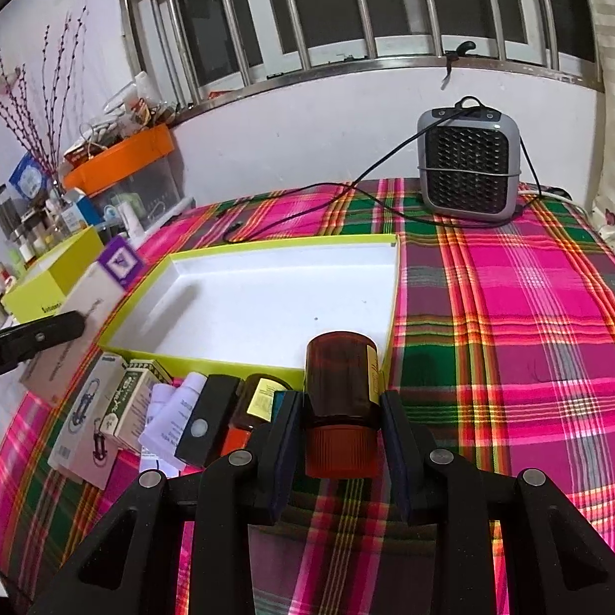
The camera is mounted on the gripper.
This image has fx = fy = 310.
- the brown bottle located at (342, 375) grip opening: 1 inch
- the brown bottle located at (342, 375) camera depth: 4 inches
